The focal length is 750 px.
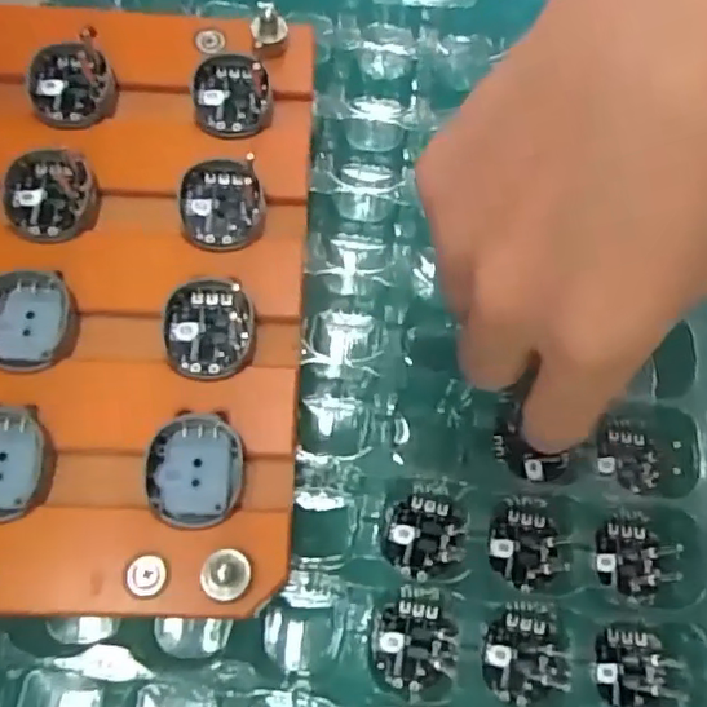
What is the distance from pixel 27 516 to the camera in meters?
0.197

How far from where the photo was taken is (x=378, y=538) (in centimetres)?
23.7

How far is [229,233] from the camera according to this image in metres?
0.225

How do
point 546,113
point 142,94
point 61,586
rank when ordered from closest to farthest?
point 546,113 < point 61,586 < point 142,94

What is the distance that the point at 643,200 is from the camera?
16.1 cm

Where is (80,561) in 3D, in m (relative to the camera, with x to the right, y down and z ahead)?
(-0.070, 0.053, 0.195)

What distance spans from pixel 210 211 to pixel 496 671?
0.533 feet

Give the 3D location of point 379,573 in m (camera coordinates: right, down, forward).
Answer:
(0.008, 0.068, 0.234)

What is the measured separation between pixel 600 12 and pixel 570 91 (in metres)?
0.017

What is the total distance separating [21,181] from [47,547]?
10.8 cm

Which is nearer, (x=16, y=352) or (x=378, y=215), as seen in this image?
(x=16, y=352)

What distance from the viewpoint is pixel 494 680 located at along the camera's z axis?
224 mm

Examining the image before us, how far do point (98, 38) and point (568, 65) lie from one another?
16.2cm

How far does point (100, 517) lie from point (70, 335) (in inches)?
2.07

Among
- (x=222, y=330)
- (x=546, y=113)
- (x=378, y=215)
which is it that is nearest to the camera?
(x=546, y=113)

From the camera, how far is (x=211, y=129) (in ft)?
0.780

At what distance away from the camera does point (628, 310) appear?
0.164m

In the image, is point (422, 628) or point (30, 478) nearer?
point (30, 478)

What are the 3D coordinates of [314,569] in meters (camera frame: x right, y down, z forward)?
(-0.012, 0.067, 0.234)

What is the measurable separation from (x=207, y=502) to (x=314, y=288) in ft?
0.310

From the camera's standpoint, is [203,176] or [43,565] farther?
[203,176]

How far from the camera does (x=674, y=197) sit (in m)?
0.159

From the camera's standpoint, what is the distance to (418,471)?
25.2cm
